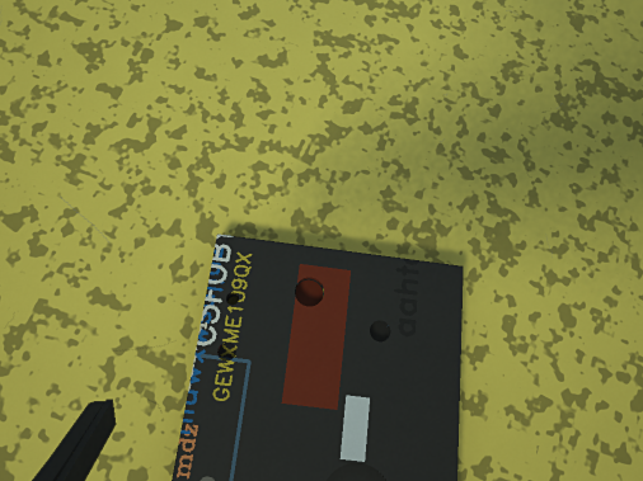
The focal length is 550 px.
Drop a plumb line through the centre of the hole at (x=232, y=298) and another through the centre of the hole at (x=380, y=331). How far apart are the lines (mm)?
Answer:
54mm
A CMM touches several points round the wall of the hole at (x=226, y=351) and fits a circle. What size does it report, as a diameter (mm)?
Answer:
6mm
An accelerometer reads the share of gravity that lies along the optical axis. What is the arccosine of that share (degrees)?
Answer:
15°
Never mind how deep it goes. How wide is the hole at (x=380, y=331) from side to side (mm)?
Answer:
8mm
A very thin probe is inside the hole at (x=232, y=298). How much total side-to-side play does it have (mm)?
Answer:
5mm
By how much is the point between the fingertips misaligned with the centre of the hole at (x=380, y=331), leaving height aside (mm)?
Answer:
29mm
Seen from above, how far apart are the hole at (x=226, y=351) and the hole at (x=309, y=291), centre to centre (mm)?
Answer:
36mm
